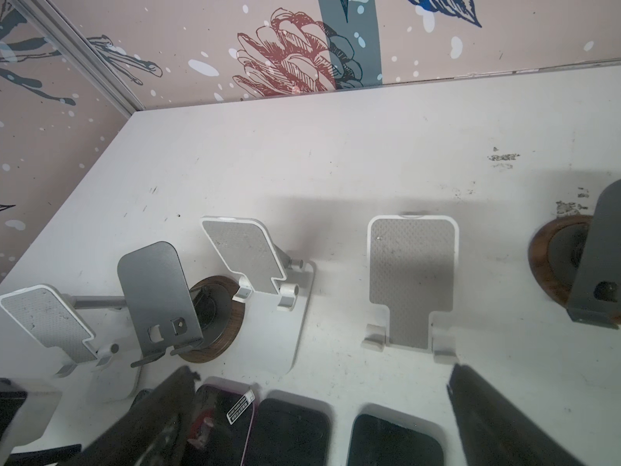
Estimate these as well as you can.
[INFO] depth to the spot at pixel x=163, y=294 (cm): 25.9
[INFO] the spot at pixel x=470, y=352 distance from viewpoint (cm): 22.0
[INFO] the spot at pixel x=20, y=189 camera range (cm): 55.3
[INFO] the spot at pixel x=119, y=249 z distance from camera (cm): 43.6
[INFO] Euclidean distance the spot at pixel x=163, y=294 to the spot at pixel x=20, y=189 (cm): 54.3
